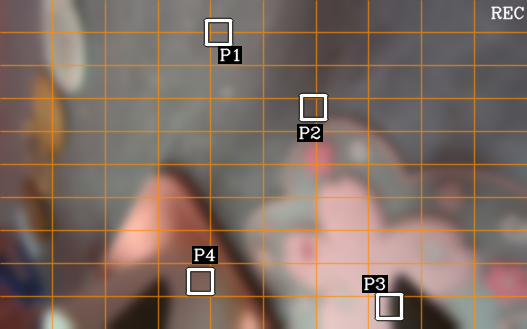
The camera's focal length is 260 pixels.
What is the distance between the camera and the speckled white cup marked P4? 0.172 m
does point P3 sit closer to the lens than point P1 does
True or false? true
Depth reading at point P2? 0.138 m
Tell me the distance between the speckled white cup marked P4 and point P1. 0.152 m
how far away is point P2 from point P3 0.091 m
